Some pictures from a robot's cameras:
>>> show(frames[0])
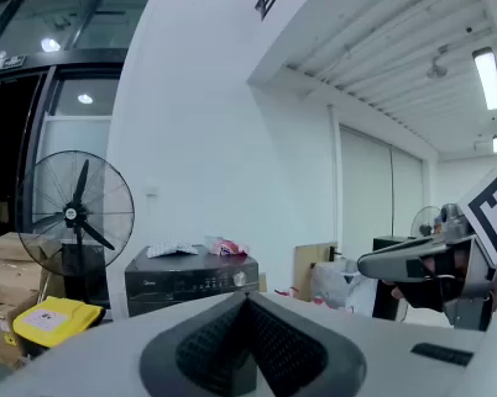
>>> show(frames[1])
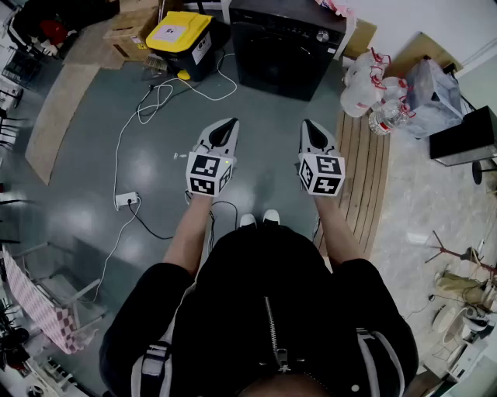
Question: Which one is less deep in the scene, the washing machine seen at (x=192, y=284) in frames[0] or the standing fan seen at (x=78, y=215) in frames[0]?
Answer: the washing machine

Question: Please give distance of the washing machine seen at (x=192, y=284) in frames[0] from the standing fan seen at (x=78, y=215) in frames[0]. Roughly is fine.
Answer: 3 feet

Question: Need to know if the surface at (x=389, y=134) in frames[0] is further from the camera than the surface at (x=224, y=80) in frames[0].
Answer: yes

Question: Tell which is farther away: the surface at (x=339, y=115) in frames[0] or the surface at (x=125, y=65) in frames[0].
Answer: the surface at (x=339, y=115) in frames[0]

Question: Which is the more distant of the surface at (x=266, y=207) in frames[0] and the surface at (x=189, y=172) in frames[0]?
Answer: the surface at (x=266, y=207) in frames[0]

